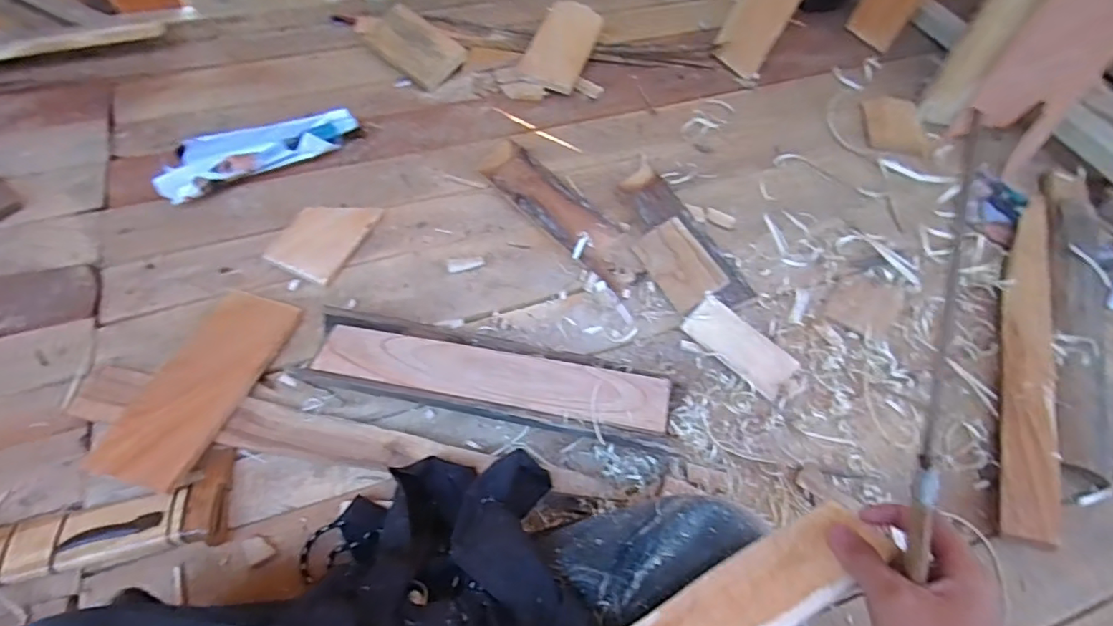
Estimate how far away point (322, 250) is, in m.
0.720
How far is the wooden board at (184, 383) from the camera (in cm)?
61.3
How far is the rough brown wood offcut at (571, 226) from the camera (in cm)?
79.2
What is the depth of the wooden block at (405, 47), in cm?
92.7
